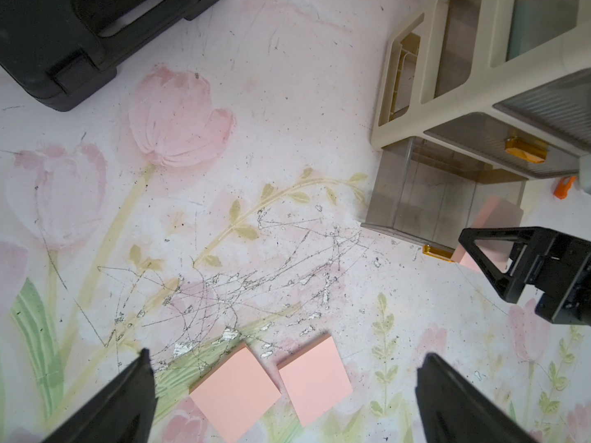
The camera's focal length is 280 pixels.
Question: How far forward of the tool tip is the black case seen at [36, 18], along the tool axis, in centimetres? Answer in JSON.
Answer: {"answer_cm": 20.0}

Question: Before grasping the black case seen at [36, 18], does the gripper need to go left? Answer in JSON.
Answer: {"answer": true}

